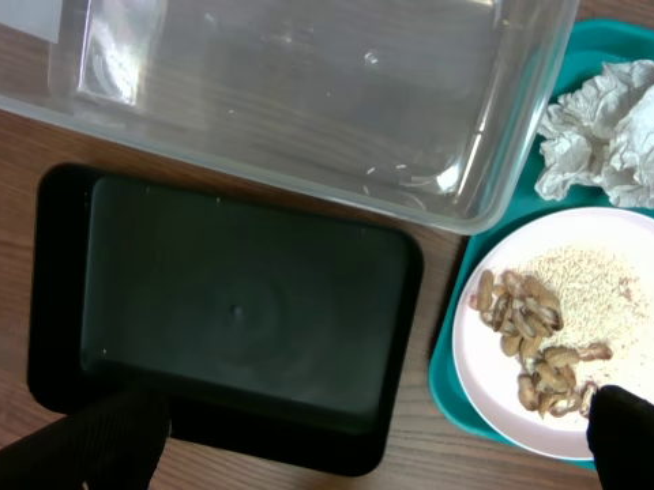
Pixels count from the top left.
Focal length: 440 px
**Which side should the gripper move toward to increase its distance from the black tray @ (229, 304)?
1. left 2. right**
2.

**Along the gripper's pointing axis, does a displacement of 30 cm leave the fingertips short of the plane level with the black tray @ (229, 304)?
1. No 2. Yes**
1.

